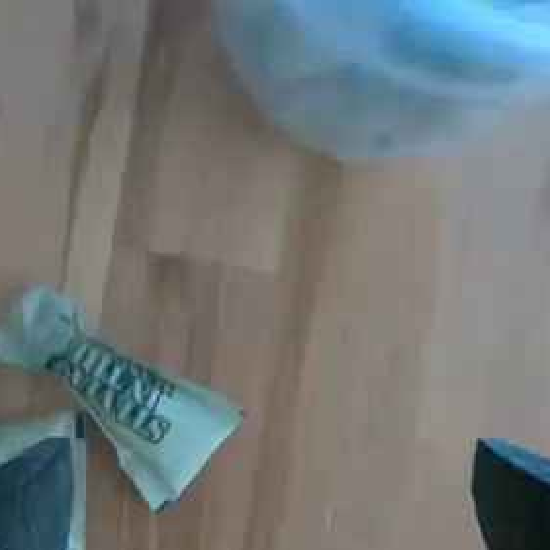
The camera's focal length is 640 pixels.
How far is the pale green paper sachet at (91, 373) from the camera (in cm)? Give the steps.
Physical size ≈ 5.9 cm
Edges: (12, 310), (203, 464)
Size in the image = √((203 - 12)² + (464 - 310)²) = 245 px
Distance from the camera = focal length · physical size / size in the image = 640 · 5.9 / 245 = 15.4 cm
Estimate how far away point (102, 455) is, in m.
0.156
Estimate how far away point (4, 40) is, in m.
0.161
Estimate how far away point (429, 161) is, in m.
0.180
